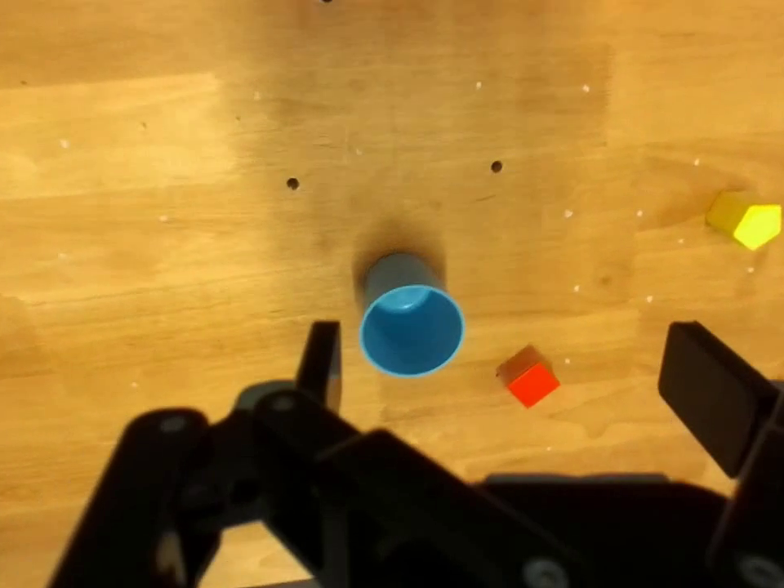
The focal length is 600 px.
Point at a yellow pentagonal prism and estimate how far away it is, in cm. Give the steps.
Pixel: (747, 220)
Edges: (709, 206), (779, 232)
Apparent span = √((779 - 709)² + (232 - 206)²) = 75 px
Physical span ≈ 6.0 cm
Distance = focal length × physical span / apparent span = 600 × 6.0 / 75 = 48.0 cm
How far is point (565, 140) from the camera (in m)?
0.474
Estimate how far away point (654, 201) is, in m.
0.504
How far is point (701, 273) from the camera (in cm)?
53.8
